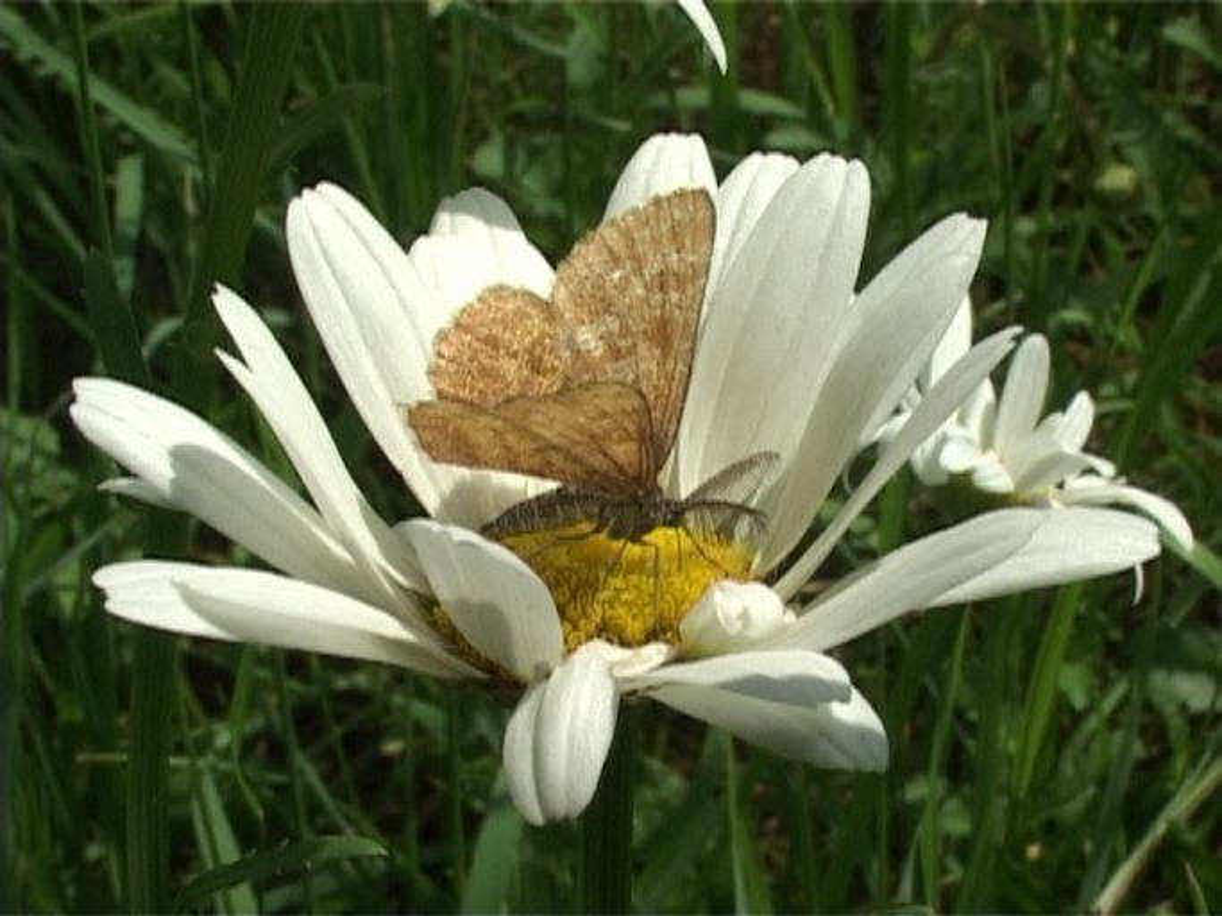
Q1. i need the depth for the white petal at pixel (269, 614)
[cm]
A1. That's 14 centimetres.

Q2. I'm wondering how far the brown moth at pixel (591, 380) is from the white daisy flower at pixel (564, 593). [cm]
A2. ~1 centimetre

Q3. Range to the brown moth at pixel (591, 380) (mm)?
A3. Around 158 millimetres.

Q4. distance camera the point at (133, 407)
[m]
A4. Approximately 0.14 metres.

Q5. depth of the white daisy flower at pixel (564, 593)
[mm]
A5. That's 158 millimetres.

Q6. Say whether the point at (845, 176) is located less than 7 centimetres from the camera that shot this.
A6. Nope

